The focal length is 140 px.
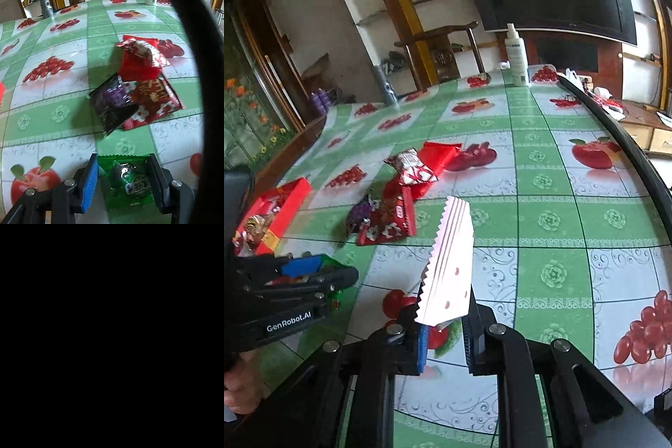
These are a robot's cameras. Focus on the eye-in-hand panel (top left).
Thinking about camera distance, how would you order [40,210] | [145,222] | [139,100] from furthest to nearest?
[139,100]
[145,222]
[40,210]

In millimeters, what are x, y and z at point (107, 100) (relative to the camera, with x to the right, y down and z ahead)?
(-4, -12, 135)

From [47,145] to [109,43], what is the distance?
19.4cm

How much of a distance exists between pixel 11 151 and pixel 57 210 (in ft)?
0.438

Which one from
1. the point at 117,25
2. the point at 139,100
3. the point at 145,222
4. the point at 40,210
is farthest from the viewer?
the point at 117,25

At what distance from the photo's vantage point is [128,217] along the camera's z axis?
94mm

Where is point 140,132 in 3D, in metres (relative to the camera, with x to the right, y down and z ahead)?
(0.029, 0.020, 0.136)

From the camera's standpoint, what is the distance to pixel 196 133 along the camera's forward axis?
0.128 m

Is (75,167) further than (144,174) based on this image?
Yes

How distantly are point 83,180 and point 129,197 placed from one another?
4.7cm

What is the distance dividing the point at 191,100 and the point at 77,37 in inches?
9.63

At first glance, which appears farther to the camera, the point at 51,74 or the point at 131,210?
the point at 51,74

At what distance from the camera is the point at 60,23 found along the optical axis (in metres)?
0.329

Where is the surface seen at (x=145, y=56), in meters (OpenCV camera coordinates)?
(0.039, -0.068, 0.152)

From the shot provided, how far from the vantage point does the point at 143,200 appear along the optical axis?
0.097 meters

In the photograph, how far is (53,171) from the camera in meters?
0.121

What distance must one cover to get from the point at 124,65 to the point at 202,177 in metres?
0.162

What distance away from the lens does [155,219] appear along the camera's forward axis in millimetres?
90

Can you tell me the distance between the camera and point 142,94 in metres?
0.142

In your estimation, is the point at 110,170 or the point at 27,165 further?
the point at 27,165

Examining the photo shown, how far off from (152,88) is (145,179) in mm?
92

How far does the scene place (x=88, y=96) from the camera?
0.165m

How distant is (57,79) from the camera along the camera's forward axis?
0.613ft
